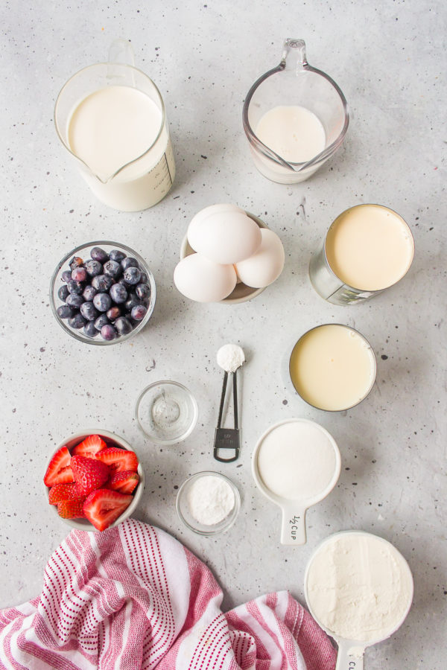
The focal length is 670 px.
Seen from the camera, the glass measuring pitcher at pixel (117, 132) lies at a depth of 566 mm.
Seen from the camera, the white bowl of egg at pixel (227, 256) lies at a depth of 523 mm.
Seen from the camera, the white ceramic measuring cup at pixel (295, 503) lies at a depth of 599 mm.
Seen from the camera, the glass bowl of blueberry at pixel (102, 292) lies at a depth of 577 mm.
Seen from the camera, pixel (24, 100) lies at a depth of 655 mm.
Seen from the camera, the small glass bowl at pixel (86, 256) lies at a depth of 614 mm.
